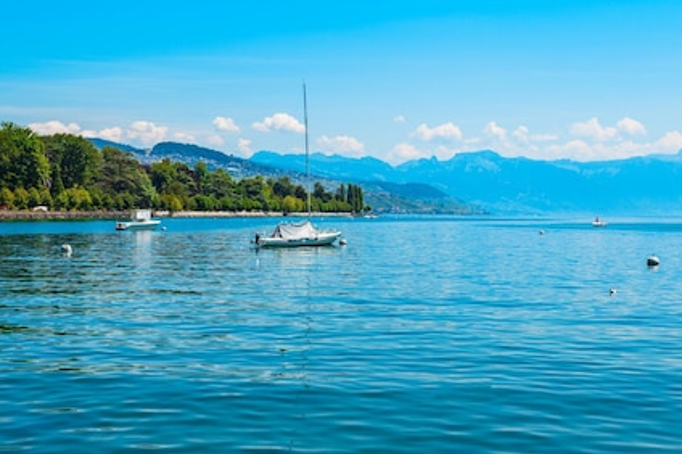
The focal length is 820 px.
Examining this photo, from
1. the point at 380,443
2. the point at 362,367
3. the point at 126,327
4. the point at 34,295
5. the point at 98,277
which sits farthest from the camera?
the point at 98,277

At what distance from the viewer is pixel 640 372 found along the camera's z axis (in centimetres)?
2631

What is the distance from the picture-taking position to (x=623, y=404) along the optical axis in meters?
21.8

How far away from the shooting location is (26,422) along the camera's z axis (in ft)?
61.2

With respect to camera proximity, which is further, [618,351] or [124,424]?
[618,351]

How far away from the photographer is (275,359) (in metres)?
27.4

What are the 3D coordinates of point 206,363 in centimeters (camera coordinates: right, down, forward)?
(-432, 437, 2648)

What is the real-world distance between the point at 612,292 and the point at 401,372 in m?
30.7

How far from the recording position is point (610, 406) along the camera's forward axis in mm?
21516

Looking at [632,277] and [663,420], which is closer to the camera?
[663,420]

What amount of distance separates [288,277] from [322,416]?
44.7 metres

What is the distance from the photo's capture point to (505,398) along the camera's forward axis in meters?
22.1

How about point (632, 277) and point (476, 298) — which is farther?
point (632, 277)

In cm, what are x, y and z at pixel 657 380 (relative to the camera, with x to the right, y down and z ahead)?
(930, 452, 2504)

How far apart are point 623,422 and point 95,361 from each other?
15.9m

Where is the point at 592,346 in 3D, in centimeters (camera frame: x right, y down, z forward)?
(933, 444, 3137)

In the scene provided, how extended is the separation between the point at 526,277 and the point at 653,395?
43560mm

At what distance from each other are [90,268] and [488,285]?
3420cm

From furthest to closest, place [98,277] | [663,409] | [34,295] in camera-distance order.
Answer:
[98,277] > [34,295] > [663,409]

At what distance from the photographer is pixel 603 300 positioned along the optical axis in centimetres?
4952

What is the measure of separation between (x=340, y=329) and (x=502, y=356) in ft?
28.1

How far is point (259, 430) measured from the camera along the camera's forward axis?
60.4ft

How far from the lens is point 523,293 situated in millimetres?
52624
